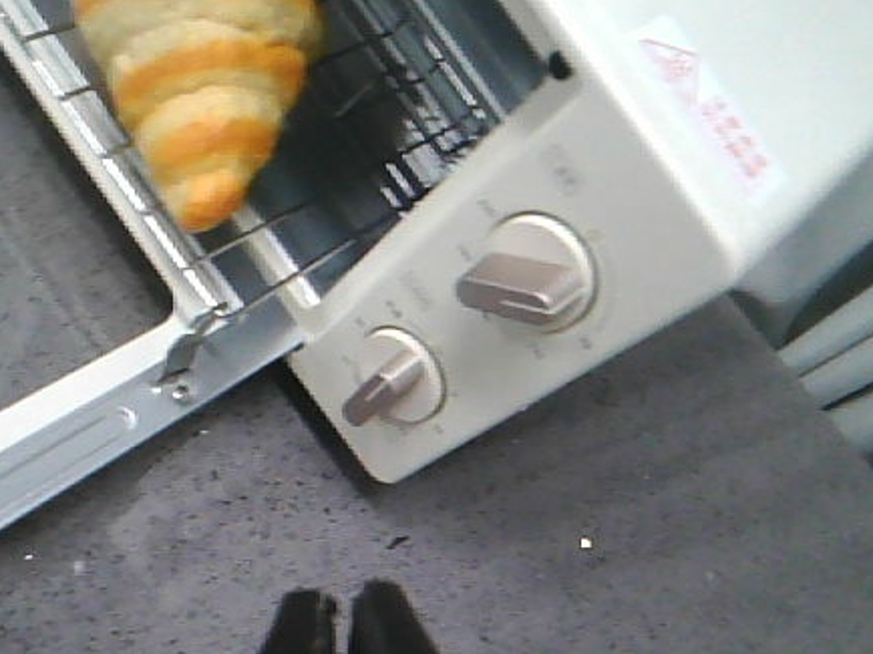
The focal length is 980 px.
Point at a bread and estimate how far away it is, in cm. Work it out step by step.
Pixel: (198, 23)
Edge pixels: (110, 99), (317, 9)
Size in pixels = √((317 - 110)² + (99 - 9)²) = 226 px
Real size ≈ 7.6 cm
Distance = focal length · real size / size in pixels = 980 · 7.6 / 226 = 33.0 cm
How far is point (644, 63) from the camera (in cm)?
26.2
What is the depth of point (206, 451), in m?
0.39
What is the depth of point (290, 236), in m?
0.40
